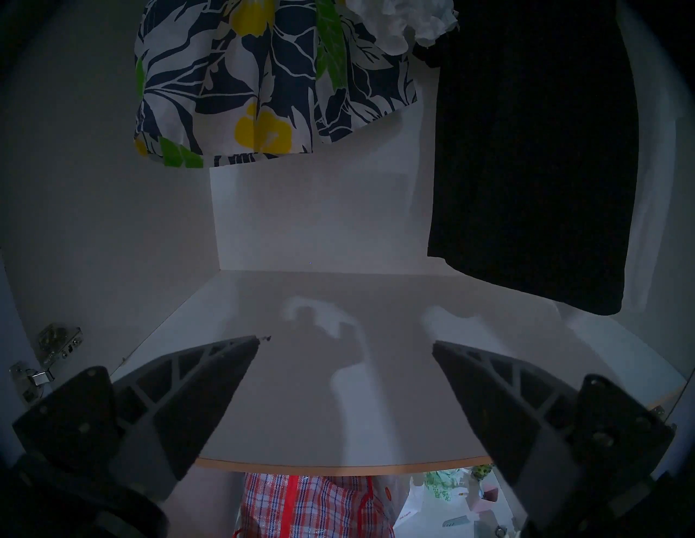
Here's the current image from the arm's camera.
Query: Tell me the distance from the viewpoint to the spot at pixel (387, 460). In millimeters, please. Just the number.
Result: 268
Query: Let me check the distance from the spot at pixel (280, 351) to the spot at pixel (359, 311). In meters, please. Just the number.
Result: 0.195
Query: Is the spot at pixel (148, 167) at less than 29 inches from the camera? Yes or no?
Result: Yes.
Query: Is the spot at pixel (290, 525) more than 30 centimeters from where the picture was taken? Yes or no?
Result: Yes.
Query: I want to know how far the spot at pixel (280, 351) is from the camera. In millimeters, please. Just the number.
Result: 434
